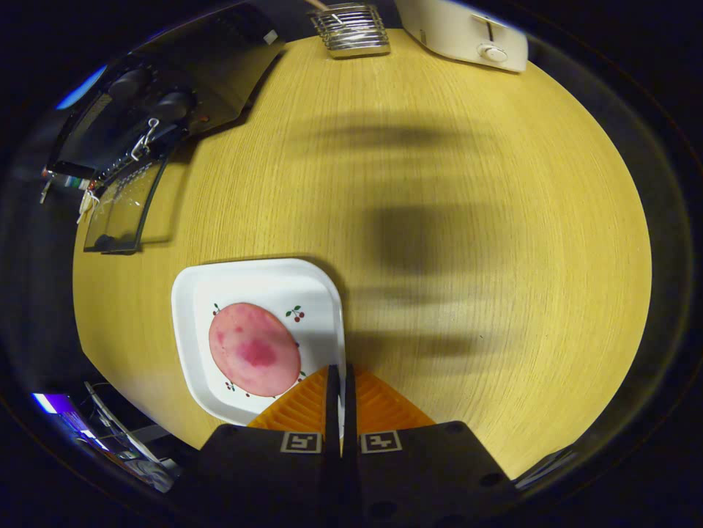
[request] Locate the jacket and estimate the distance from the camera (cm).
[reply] Jacket not visible.
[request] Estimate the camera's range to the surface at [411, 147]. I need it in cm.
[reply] 14
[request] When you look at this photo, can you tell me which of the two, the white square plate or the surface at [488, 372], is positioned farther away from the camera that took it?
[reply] white square plate
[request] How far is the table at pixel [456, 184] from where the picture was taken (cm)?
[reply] 13
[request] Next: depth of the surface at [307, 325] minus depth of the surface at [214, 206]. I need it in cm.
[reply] -4
